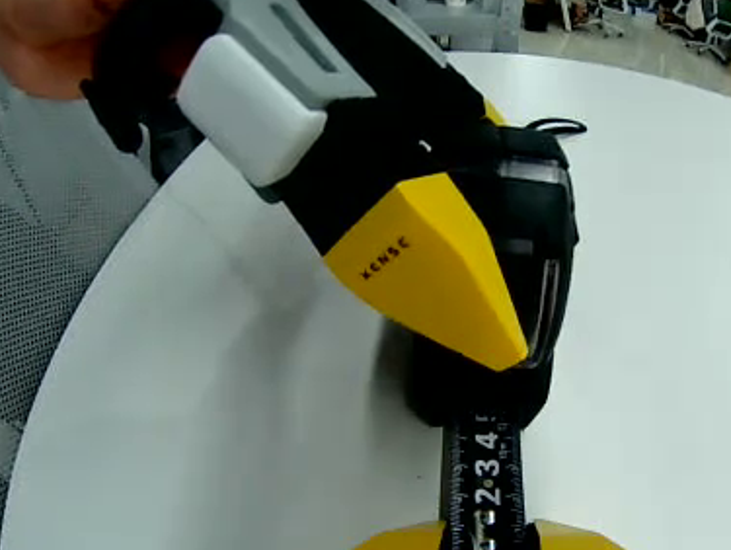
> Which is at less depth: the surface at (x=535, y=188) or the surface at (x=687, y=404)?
surface at (x=535, y=188)
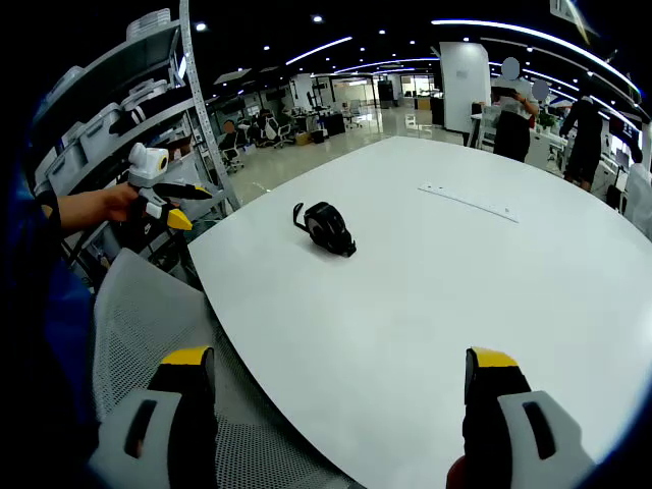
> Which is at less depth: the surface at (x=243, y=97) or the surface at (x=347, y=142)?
surface at (x=347, y=142)
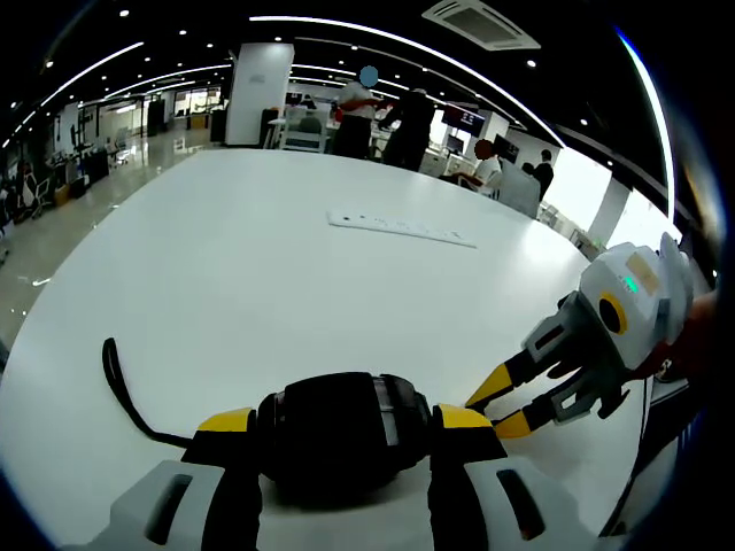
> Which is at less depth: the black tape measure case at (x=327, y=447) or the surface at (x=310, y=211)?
black tape measure case at (x=327, y=447)
